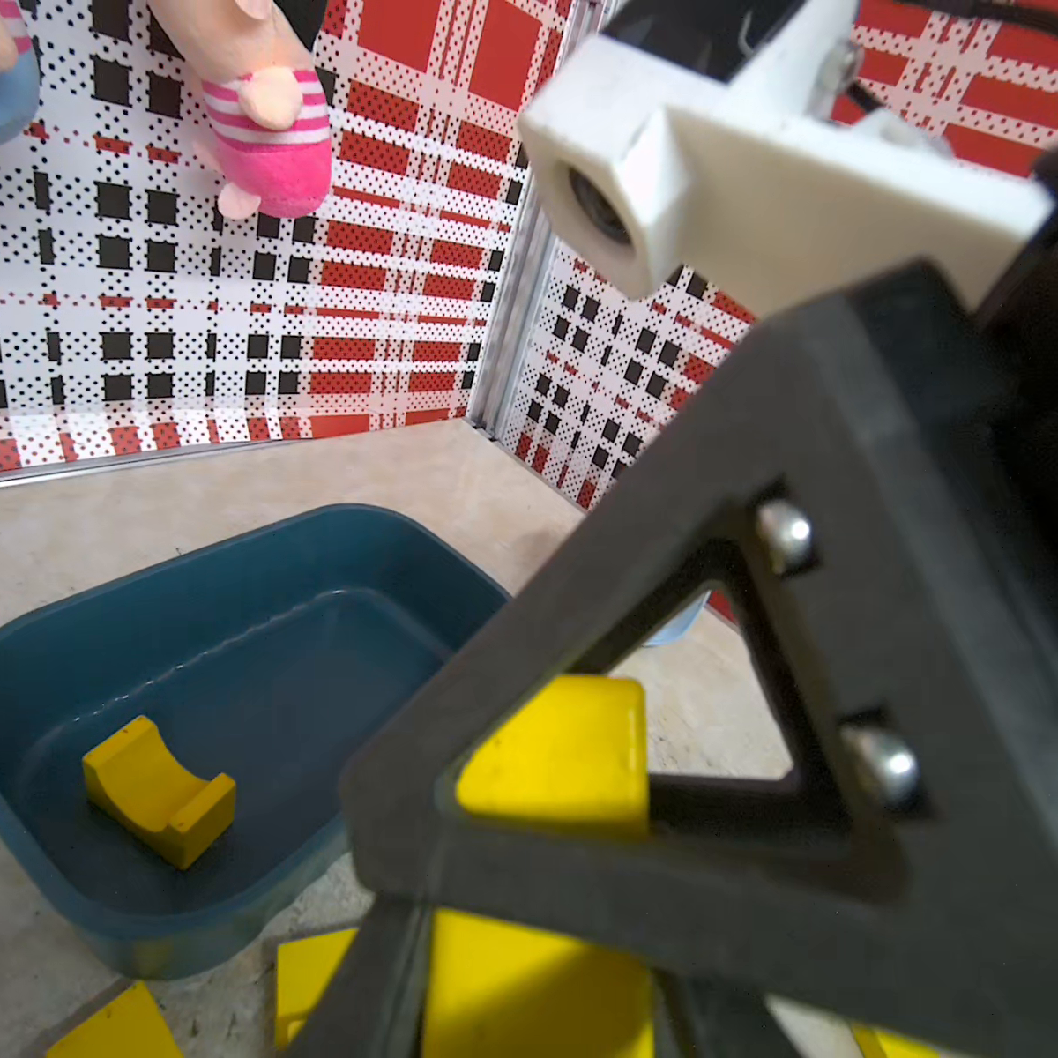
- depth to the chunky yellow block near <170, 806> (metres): 0.262
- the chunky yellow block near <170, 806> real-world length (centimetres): 6.3
